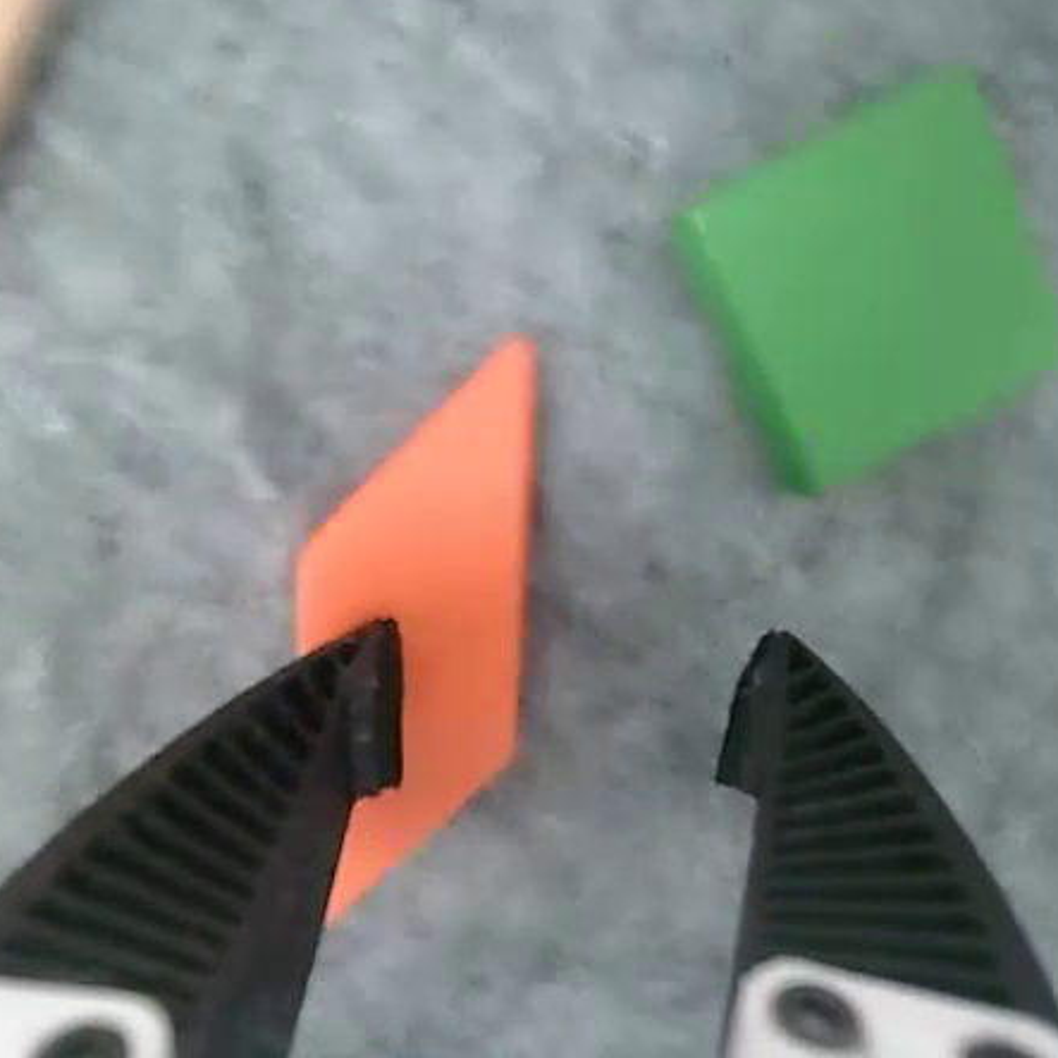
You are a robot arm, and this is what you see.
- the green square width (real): 3.5 centimetres.
